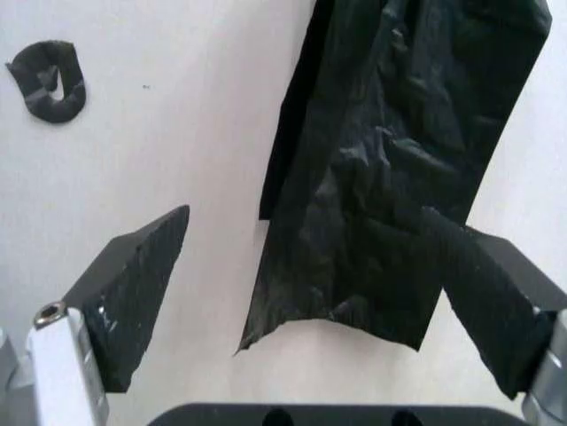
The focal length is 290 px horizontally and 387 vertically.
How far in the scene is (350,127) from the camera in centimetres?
35.2

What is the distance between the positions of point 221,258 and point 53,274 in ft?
0.669

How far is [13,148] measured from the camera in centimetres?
31.4

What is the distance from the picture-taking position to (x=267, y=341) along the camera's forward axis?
43.3 centimetres

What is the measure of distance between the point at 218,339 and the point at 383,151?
301 millimetres

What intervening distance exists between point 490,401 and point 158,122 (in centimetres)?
70.1

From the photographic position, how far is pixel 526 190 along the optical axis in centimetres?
46.3

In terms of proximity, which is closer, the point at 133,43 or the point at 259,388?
the point at 133,43

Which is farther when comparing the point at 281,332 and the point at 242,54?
the point at 281,332

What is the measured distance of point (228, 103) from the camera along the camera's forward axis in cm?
34.6

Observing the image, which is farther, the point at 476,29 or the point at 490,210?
the point at 490,210

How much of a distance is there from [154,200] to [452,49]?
0.390m

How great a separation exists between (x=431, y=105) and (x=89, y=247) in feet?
1.465

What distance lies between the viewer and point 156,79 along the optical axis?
326 mm

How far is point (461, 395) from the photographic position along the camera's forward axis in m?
0.541

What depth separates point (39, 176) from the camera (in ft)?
1.065

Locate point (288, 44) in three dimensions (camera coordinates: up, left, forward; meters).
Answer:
(0.155, -0.010, 0.345)

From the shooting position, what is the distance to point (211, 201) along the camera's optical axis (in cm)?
37.0

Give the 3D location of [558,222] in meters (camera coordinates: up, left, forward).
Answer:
(-0.008, -0.484, 0.491)

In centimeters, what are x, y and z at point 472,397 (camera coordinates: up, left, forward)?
(-26.2, -37.3, 54.8)

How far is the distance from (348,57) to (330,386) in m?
0.379
